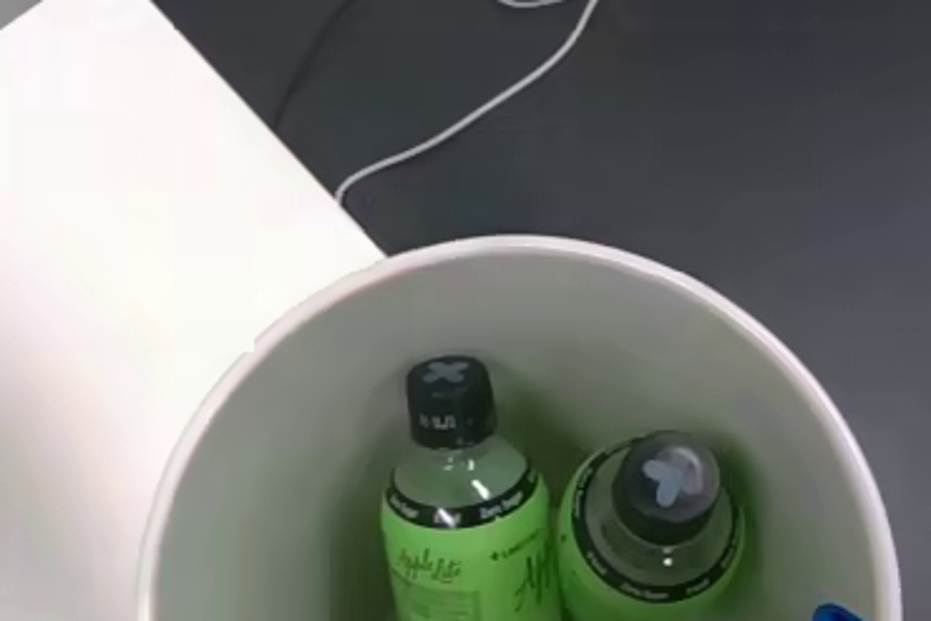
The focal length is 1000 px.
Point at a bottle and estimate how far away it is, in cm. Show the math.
Location: (464, 607)
Opposite edges: (396, 608), (556, 592)
Apparent size = sqrt((556 - 396)^2 + (608 - 592)^2) = 161 px
Physical size: about 6.1 cm
Depth = focal length * physical size / apparent size = 1000 * 6.1 / 161 = 37.9 cm
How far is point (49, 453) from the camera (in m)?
0.562
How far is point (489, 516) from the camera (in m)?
0.347
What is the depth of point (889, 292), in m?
1.290
